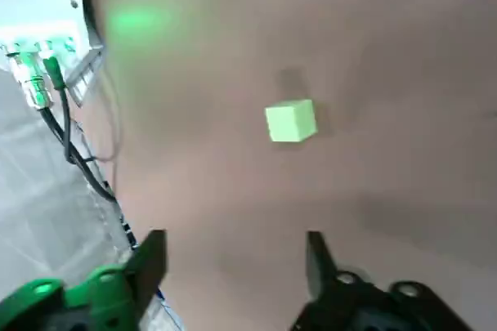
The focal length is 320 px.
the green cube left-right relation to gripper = right
